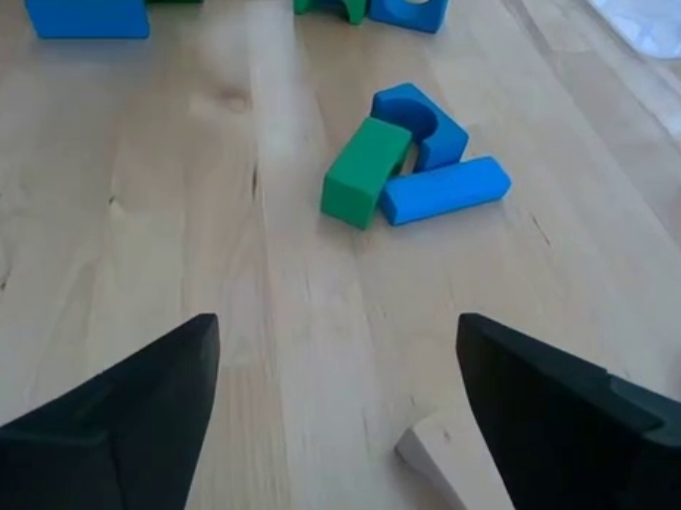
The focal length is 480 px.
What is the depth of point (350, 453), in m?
0.204
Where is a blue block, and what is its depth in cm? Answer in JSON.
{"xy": [404, 107], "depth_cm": 30.1}
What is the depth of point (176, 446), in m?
0.081
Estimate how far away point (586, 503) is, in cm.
6.8
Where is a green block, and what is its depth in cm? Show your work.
Location: (372, 156)
Edges: (339, 157), (385, 182)
Apparent size = √((385 − 339)² + (182 − 157)²) = 52 px
Actual size ≈ 3.0 cm
Depth = focal length × actual size / apparent size = 480 × 3.0 / 52 = 27.7 cm
